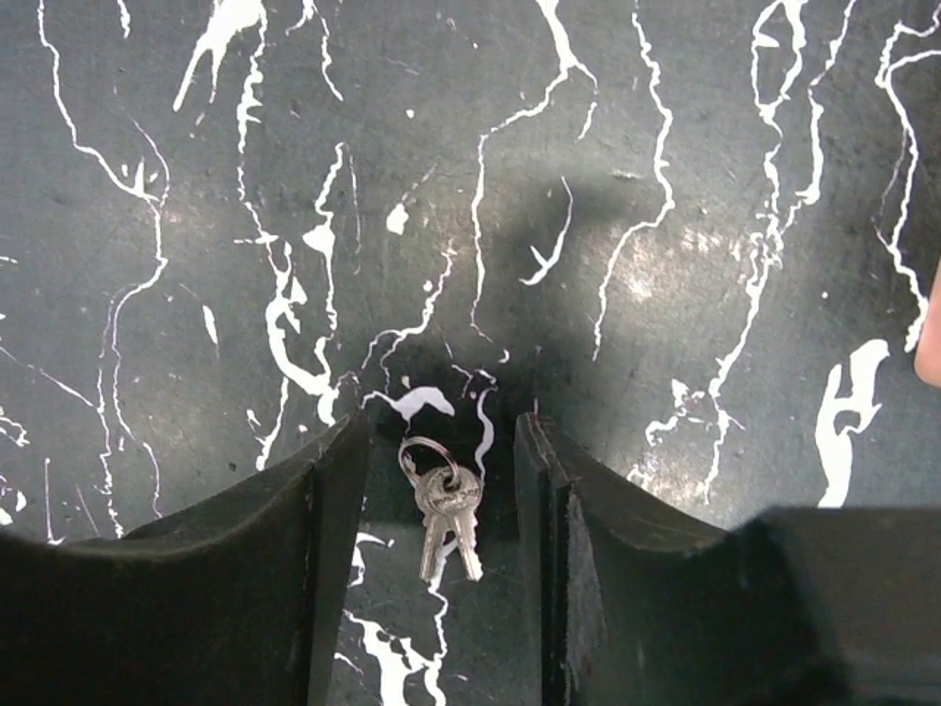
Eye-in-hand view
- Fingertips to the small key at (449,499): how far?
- 24 mm
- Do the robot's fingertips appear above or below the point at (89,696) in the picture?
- above
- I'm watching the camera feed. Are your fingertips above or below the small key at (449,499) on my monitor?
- above
